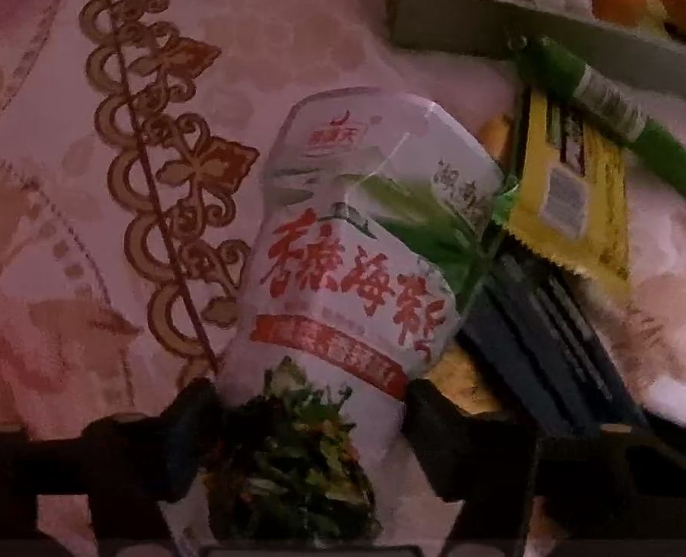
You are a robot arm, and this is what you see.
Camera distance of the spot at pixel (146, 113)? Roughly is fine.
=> 19cm
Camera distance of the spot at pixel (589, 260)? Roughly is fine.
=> 17cm
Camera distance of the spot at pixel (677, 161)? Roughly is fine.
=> 21cm
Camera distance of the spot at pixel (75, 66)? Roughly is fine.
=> 19cm
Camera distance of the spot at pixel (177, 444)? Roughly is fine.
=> 10cm
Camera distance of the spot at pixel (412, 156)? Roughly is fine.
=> 15cm
